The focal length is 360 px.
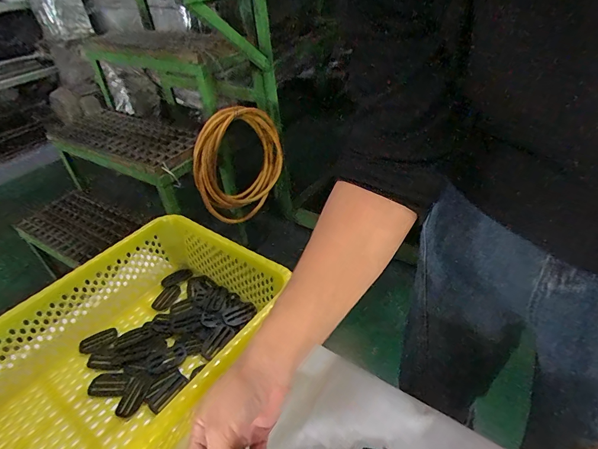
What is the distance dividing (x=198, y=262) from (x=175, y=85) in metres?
1.457

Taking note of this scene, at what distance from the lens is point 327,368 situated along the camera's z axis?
0.420 metres

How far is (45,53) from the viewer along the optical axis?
2.018 m

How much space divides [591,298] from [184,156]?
1.048m

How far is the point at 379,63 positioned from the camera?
1.426 m

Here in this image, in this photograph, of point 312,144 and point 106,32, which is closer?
point 312,144

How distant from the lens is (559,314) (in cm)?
36.3

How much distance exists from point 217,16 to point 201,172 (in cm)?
44.1

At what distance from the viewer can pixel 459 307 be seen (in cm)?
49.1

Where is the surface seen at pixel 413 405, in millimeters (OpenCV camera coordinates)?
(121, 191, 384)

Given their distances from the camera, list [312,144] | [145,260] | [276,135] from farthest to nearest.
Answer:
1. [312,144]
2. [276,135]
3. [145,260]

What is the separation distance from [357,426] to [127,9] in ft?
8.055

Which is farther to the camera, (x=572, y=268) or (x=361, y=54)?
(x=361, y=54)

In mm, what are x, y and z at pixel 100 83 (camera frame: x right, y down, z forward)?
(-865, -613, 1579)

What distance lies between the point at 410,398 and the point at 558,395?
0.172m

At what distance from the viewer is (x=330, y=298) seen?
31.6cm

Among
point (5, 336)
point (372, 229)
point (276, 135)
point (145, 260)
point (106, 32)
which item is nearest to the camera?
point (372, 229)

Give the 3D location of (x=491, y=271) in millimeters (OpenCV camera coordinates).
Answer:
(220, 54, 414)

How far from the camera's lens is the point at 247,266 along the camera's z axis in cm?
46.7

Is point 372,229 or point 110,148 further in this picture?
point 110,148

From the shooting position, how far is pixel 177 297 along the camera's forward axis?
52.0 cm

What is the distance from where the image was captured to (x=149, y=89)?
191.7cm

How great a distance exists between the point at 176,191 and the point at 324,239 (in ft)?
2.933
